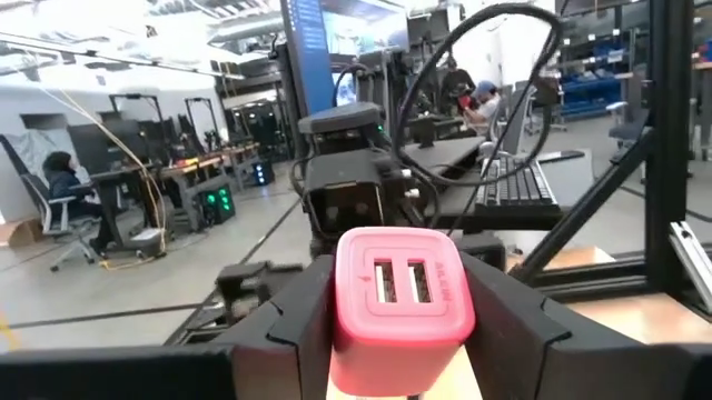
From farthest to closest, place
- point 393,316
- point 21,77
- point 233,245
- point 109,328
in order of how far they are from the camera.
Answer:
point 21,77 → point 233,245 → point 109,328 → point 393,316

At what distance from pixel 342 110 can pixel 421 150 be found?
946 mm

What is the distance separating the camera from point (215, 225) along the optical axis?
4.74m

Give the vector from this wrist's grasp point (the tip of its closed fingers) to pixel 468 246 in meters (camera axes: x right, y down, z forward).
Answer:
(0.056, 0.006, 0.107)

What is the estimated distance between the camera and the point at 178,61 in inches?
202.87

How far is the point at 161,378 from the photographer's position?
1.41 inches

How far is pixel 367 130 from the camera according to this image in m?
0.28

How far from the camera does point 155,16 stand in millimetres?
4954

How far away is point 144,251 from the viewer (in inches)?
154.94

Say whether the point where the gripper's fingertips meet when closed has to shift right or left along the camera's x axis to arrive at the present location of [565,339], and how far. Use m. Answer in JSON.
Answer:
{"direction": "right", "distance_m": 0.024}

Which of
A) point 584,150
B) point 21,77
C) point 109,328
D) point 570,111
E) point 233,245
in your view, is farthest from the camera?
point 570,111

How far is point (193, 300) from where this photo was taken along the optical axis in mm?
2717

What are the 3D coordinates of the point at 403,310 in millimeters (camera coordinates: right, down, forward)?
(9, 22, 75)

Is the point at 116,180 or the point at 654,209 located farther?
the point at 116,180

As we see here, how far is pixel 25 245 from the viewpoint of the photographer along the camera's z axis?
16.035ft

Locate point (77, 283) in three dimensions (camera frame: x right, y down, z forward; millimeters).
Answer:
(-2748, 783, 3474)

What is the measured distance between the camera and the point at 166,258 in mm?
3776

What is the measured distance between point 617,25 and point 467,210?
5.98 meters

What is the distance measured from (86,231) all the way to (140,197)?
0.68 m

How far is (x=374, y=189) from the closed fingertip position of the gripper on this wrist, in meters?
0.12

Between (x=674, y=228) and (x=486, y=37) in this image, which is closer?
(x=674, y=228)

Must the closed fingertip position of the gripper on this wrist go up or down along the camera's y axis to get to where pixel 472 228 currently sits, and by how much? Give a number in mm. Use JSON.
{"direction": "down", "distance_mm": 32}

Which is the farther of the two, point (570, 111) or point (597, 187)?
point (570, 111)

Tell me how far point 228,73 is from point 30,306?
384.4 cm

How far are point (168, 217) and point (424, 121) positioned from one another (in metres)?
4.25

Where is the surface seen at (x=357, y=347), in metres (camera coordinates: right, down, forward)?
(0.000, 0.030, 0.074)

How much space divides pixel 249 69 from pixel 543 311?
6152mm
